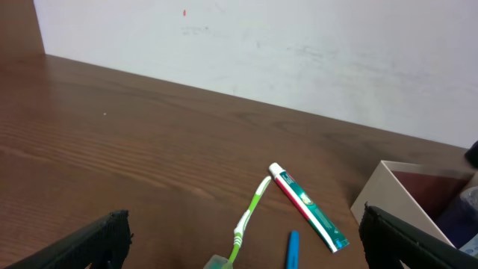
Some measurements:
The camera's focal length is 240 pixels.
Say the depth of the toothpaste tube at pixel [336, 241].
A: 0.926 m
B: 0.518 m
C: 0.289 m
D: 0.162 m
C: 0.289 m
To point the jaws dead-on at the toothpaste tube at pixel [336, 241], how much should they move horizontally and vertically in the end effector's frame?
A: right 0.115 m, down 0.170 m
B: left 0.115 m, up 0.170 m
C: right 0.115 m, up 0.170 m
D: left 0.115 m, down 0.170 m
A: right 0.115 m, down 0.170 m
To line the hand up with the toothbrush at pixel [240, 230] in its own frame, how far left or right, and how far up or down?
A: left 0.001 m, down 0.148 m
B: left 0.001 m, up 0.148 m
A: left 0.001 m, down 0.148 m
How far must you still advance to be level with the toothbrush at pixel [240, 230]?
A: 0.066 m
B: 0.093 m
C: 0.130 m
C: 0.130 m
